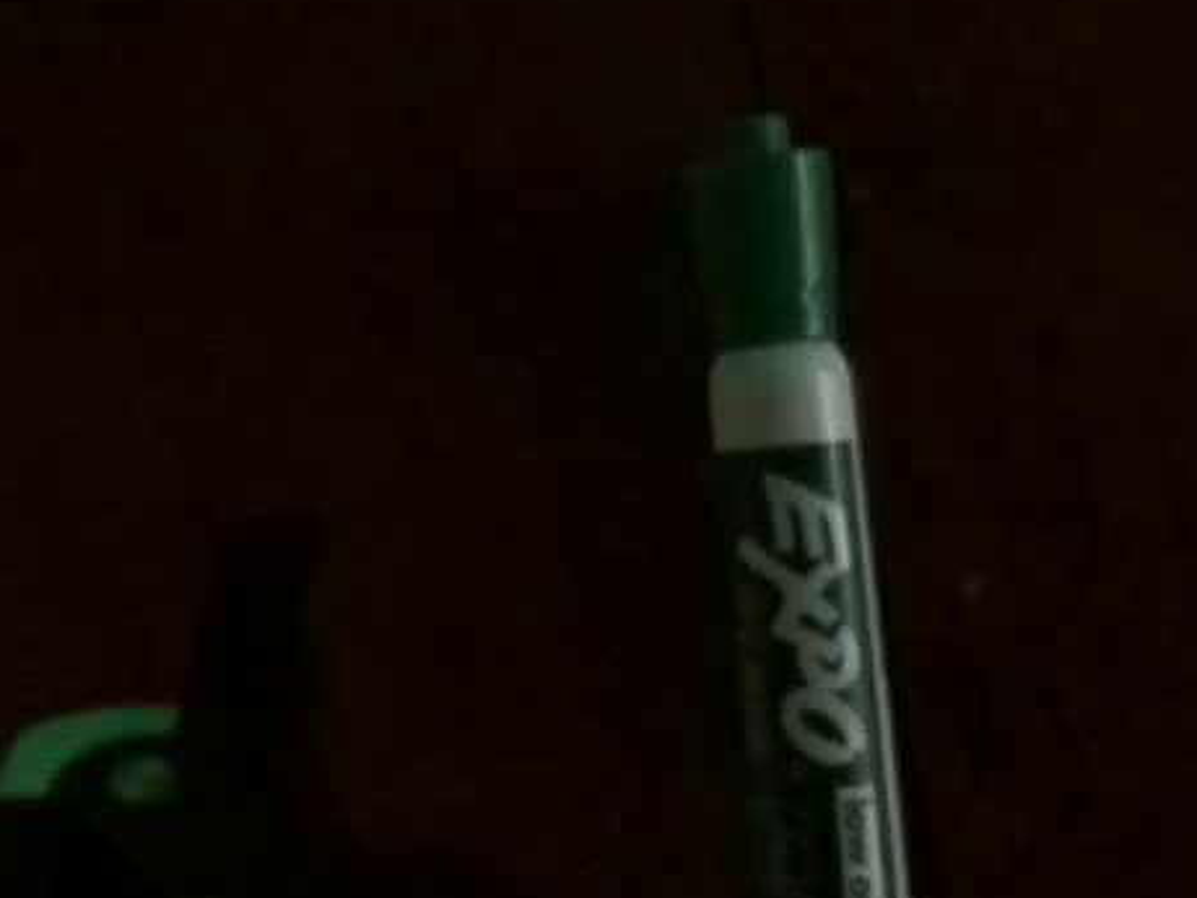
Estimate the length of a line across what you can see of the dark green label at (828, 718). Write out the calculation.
Physical size ≈ 1.6 cm
Edge pixels: (745, 727), (887, 712)
Apparent size = √((887 − 745)² + (727 − 712)²) = 143 px
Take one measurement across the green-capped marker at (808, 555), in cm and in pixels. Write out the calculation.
Physical size ≈ 1.7 cm
Edge pixels: (724, 564), (869, 549)
Apparent size = √((869 − 724)² + (564 − 549)²) = 146 px
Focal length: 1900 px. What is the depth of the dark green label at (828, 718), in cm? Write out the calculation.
Distance = focal length × physical size / apparent size = 1900 × 1.6 / 143 = 21.3 cm
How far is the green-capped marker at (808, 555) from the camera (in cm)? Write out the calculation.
Distance = focal length × physical size / apparent size = 1900 × 1.7 / 146 = 22.1 cm
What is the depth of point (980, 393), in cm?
23.1
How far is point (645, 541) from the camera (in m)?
0.243
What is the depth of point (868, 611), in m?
0.221
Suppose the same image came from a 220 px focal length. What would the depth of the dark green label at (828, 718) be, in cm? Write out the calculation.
Distance = focal length × physical size / apparent size = 220 × 1.6 / 143 = 2.5 cm
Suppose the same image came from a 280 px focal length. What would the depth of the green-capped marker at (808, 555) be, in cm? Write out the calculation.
Distance = focal length × physical size / apparent size = 280 × 1.7 / 146 = 3.3 cm
